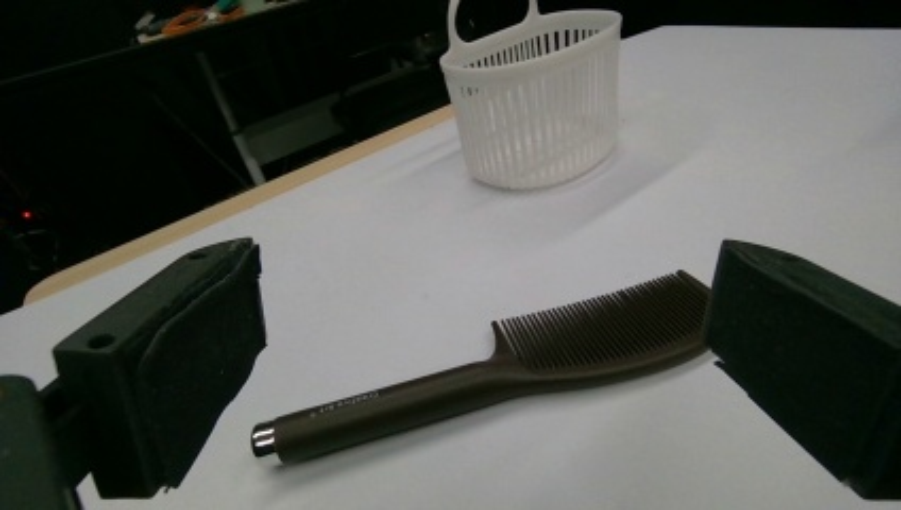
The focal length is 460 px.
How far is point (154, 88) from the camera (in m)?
1.523
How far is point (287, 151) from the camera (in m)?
1.713
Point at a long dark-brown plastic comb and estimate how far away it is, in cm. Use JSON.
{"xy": [591, 343], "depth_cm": 20.8}
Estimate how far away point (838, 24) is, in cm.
55.6
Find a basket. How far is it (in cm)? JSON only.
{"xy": [530, 77], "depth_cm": 28.4}
